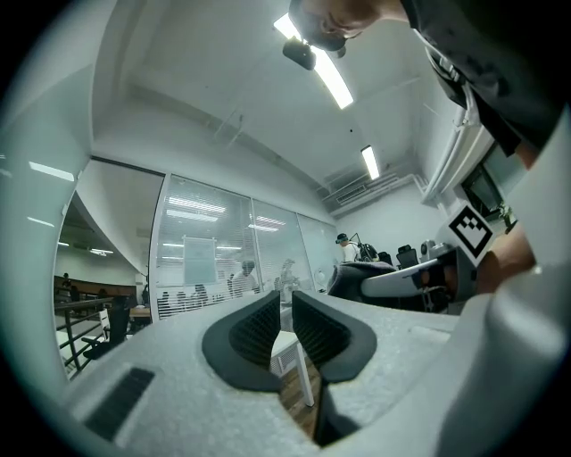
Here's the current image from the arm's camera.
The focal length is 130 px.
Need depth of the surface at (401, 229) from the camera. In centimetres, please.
approx. 296.7 cm

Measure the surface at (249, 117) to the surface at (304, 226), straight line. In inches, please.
approx. 82.4 in

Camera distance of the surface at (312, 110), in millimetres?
approx. 1664 mm

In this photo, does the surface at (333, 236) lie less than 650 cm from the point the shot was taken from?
yes

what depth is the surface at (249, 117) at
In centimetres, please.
approx. 162.2 cm

